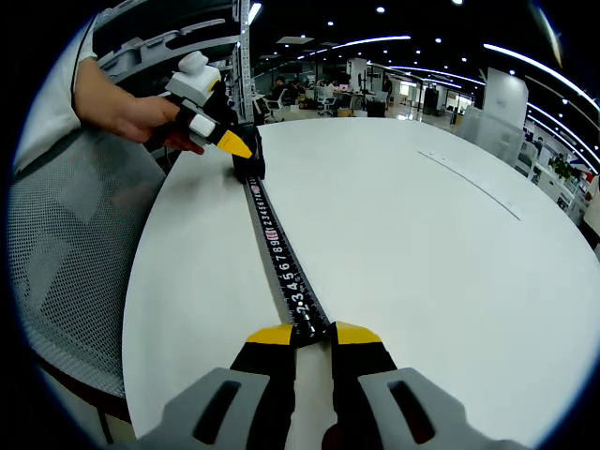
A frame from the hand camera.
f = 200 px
- For this image, is the camera closer to the spot at (416, 76) or not, when compared with the spot at (453, 227)? Yes or no?
- No.
- How far is the spot at (216, 300) from me, looking through this camera? Use centimetres.
- 14.4 centimeters.
- Please identify which of the spot at (383, 172) and the spot at (198, 224) is nearest the camera.
- The spot at (198, 224).
